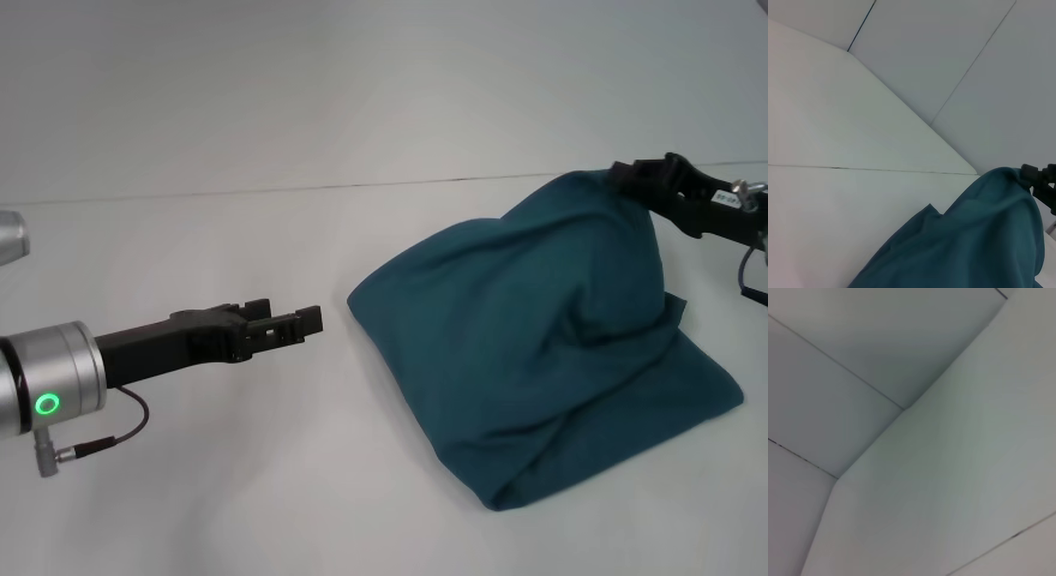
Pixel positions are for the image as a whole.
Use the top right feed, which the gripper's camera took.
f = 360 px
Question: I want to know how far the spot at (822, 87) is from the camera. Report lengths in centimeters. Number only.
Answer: 72.9

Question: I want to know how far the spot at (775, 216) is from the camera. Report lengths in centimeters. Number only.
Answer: 33.9

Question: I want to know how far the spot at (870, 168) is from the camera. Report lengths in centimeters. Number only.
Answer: 54.4

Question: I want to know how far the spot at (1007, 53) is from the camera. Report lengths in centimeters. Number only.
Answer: 86.8

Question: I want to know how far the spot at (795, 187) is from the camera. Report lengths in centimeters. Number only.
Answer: 39.6

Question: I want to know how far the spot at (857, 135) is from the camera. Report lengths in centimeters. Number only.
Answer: 62.4

